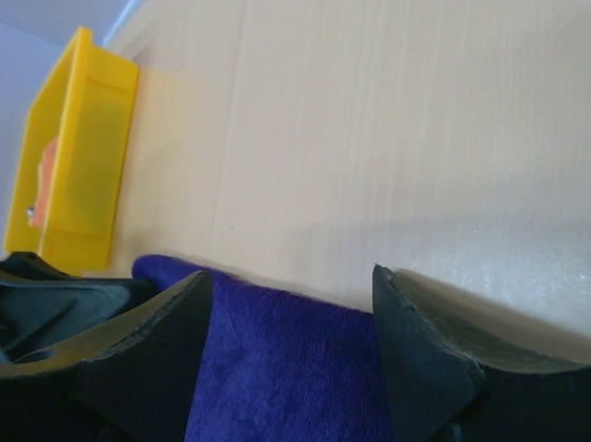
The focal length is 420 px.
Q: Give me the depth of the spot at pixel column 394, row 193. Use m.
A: 0.151 metres
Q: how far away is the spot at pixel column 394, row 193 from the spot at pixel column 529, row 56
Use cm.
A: 5.9 centimetres
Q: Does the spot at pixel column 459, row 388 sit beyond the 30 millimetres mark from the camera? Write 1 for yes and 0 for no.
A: 1
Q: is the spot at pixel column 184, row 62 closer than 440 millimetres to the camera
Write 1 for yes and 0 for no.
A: 1
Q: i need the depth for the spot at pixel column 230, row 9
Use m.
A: 0.296 metres
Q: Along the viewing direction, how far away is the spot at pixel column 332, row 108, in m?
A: 0.187 metres
